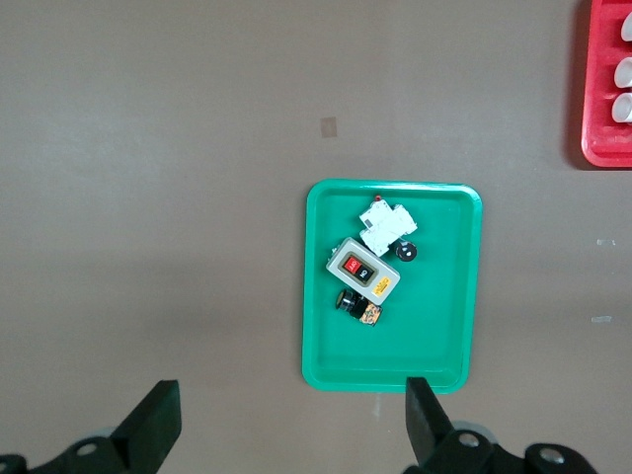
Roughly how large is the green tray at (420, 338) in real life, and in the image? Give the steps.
Actual size: about 32.9 cm
Edges: (386, 391), (395, 182)
Size in the image = sqrt((395 - 386)^2 + (391 - 182)^2) = 209 px
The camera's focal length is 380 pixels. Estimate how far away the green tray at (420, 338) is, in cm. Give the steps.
Distance = focal length * actual size / size in the image = 380 * 32.9 / 209 = 59.8 cm
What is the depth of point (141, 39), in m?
0.57
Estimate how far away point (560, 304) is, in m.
0.62
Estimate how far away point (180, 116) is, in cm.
58.5
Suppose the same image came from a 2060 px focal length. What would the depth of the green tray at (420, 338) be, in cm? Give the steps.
Distance = focal length * actual size / size in the image = 2060 * 32.9 / 209 = 324.3 cm
